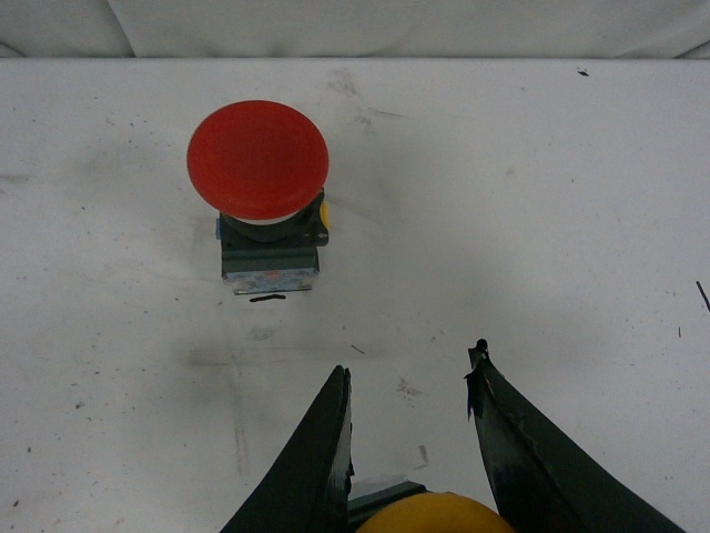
Going by depth from the camera, is the spot at column 214, row 489 the nearer one relative to the spot at column 454, row 167? True or false?
=> True.
Of the two, the spot at column 295, row 405 and the spot at column 216, row 34, which one is farther back?
=> The spot at column 216, row 34 is further.
depth from camera for the spot at column 332, row 290
Answer in metres.
=> The spot at column 332, row 290 sits about 0.187 meters away.
